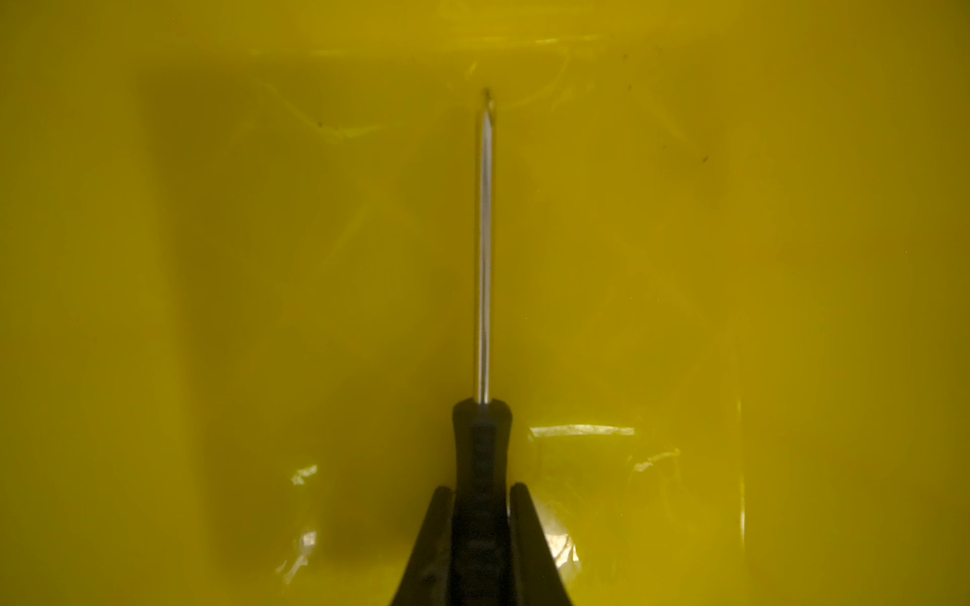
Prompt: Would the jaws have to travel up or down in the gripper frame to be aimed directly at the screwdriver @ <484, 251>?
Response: up

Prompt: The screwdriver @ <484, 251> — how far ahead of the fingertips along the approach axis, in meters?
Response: 0.030

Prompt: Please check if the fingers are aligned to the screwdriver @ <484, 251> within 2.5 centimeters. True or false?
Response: False

